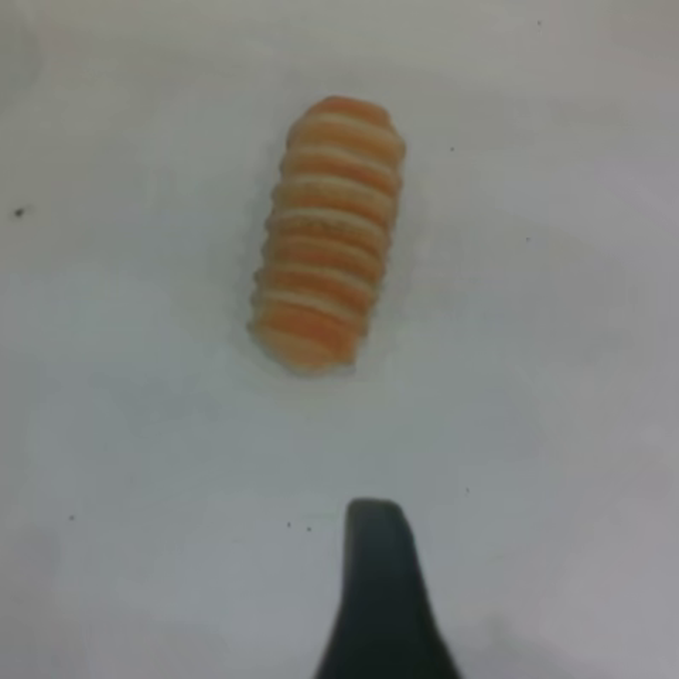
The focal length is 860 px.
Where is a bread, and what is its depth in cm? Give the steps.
Location: (328, 231)
Edge pixels: (299, 371), (356, 99)
Span in pixels = √((356 - 299)² + (371 - 99)²) = 278 px
Actual span ≈ 14.9 cm
Depth = focal length · actual span / span in pixels = 860 · 14.9 / 278 = 46.1 cm
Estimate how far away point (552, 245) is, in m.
0.457
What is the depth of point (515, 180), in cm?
47.1
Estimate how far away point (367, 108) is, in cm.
45.3
